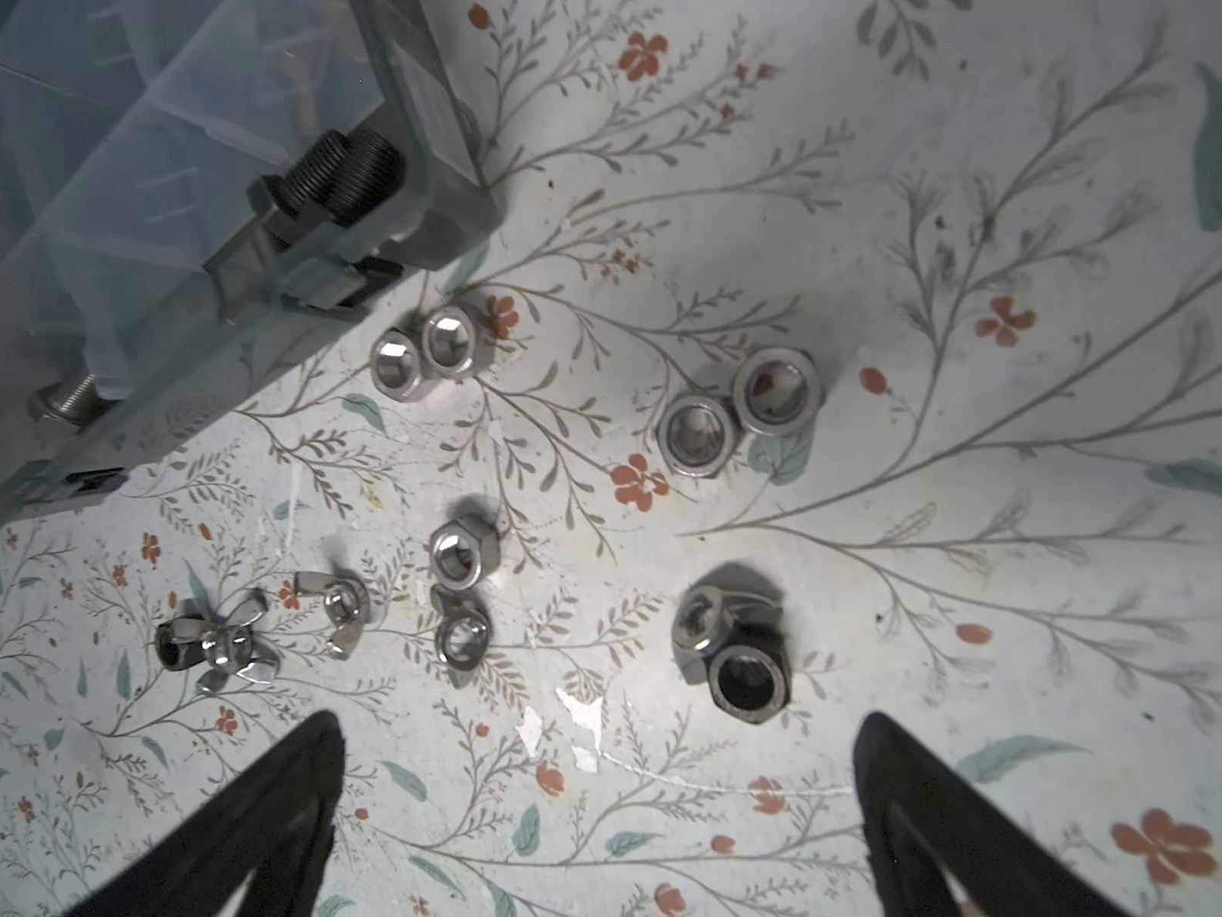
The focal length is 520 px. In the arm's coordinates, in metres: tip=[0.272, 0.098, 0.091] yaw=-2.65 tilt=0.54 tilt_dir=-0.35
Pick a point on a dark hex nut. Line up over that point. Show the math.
Dark hex nut: at (751, 678)
Where the gripper would land: (684, 595)
Error right in the image ≈ 0.022 m
Error up in the image ≈ -0.019 m
Image right, in the arm's axes = (cos(yaw), sin(yaw)) = (cos(-2.65), sin(-2.65)) = (-0.882, -0.472)
Image up, in the arm's axes = (-sin(yaw), cos(yaw)) = (0.472, -0.882)
Move = error right × image right + error up × image up = 0.022 × (-0.882, -0.472) + (-0.019) × (0.472, -0.882) = (-0.028, 0.006) m
New position = tip + move = (0.272, 0.098) + (-0.028, 0.006) = (0.244, 0.104) m
Length of the move = √((-0.028)² + 0.006²) = 0.029 m
Already lined up (within 0.02 m)? 0.029 ≥ 0.02, so no
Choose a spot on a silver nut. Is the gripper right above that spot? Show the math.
Silver nut: at (703, 623)
Where the gripper would land: (684, 595)
Error right in the image ≈ 0.007 m
Error up in the image ≈ -0.005 m
Image right, in the arm's axes = (cos(yaw), sin(yaw)) = (cos(-2.65), sin(-2.65)) = (-0.882, -0.472)
Image up, in the arm's axes = (-sin(yaw), cos(yaw)) = (0.472, -0.882)
Move = error right × image right + error up × image up = 0.007 × (-0.882, -0.472) + (-0.005) × (0.472, -0.882) = (-0.009, 0.001) m
New position = tip + move = (0.272, 0.098) + (-0.009, 0.001) = (0.263, 0.099) m
Length of the move = √((-0.009)² + 0.001²) = 0.009 m
Lined up (within 0.02 m)? 0.009 < 0.02, so yes
